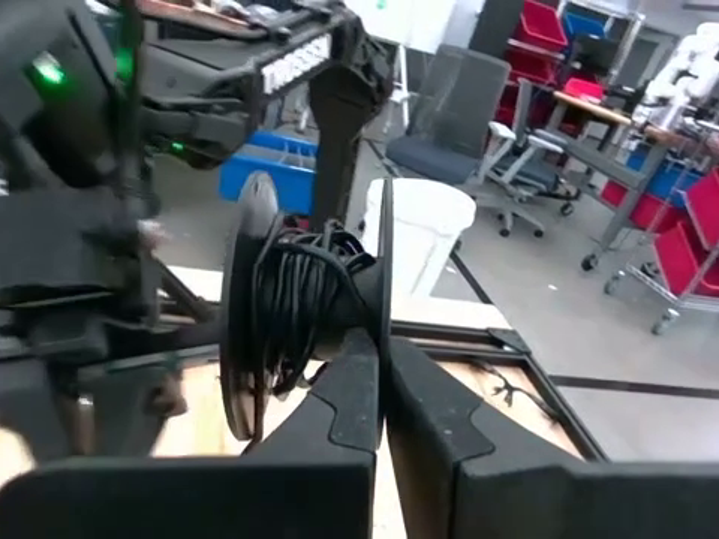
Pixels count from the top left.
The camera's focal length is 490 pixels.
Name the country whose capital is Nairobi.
Nairobi is the capital of Kenya.
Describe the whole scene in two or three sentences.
A gripper's dark fingers reach over a light wooden work surface toward a black spool wound with cable, with a black robot arm at the left. Behind it, a workshop or lab space with a grey floor holds a white bin, office chairs and a blue container. Racks with red and blue bins stand at the right.
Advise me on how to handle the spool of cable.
Grip it firmly by a flange or rim and keep the loose cable from snagging or unwinding.
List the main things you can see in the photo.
There is a black spool of cable, a black robot arm, gripper fingers, a white bin, office chairs, and red and blue bins.
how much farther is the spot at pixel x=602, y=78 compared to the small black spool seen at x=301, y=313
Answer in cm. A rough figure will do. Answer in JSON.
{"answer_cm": 413}
